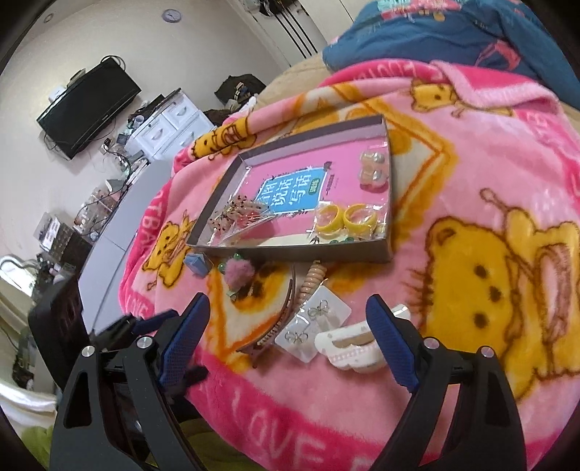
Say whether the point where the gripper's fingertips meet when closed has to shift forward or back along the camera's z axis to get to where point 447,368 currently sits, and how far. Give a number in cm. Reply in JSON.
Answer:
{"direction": "back", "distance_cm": 7.5}

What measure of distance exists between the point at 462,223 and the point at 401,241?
0.069 metres

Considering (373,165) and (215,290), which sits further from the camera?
(215,290)

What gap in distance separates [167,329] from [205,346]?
0.196 metres

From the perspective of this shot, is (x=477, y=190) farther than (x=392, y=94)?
No

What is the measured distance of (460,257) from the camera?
0.155 m

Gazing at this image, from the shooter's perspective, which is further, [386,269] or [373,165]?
[373,165]

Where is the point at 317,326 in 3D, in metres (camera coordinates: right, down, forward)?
(0.024, 0.074, 0.176)

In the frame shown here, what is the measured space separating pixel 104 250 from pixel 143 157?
0.667 m

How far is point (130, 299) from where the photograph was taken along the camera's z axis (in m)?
0.430

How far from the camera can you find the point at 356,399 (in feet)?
0.448

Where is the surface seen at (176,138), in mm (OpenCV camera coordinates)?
(-787, -699, 1309)

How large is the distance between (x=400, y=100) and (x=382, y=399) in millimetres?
444

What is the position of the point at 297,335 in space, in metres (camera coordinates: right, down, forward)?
(0.007, 0.081, 0.173)

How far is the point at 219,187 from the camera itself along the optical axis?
0.407 m

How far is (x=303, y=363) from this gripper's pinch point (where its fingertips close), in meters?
0.095

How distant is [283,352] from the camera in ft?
0.650

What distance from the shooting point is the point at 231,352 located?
8.84 inches

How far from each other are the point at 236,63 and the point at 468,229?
292.9 cm

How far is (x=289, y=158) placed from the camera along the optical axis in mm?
397

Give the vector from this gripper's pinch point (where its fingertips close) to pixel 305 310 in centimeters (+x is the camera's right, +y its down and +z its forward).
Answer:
(1.4, 2.4, 5.2)

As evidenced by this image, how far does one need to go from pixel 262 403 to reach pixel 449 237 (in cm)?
24.2

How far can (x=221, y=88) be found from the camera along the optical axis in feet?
6.097

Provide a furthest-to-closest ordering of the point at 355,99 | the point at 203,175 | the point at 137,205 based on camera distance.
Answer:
1. the point at 137,205
2. the point at 203,175
3. the point at 355,99

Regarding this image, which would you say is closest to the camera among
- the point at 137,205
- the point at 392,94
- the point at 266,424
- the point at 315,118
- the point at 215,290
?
the point at 266,424

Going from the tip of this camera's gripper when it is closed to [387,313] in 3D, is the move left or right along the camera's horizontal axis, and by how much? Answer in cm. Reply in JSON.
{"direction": "right", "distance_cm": 4.6}

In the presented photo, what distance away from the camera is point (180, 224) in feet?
1.671
